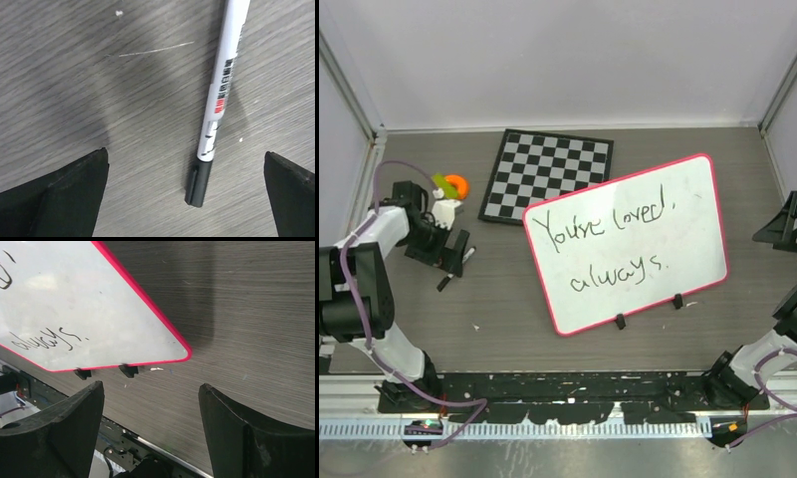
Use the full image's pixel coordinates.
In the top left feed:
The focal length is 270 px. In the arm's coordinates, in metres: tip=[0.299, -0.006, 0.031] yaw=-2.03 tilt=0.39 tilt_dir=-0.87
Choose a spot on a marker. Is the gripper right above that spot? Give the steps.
Marker: pixel (220, 91)
Going straight down, the gripper lands at: (181, 141)
Gap right in the image: about 0.020 m
Gap up in the image: about 0.034 m
Image right, in the arm's axes = (cos(yaw), sin(yaw)) = (cos(-2.03), sin(-2.03)) = (-0.443, -0.896)
Image up, in the arm's axes = (-sin(yaw), cos(yaw)) = (0.896, -0.443)
Move = gap right * image right + gap up * image up = 0.020 * (-0.443, -0.896) + 0.034 * (0.896, -0.443) = (0.022, -0.033) m
New position = tip + move = (0.299, -0.006) + (0.022, -0.033) = (0.321, -0.039) m
Length of the move = sqrt(0.022^2 + (-0.033)^2) = 0.040 m
Lined up (within 0.02 m)? 0.040 >= 0.02, so no
